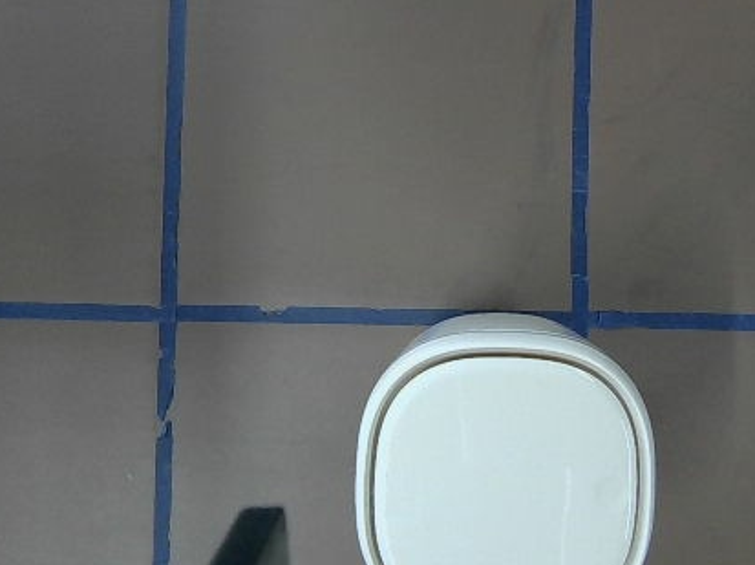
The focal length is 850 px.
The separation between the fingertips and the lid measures 22.0 cm.
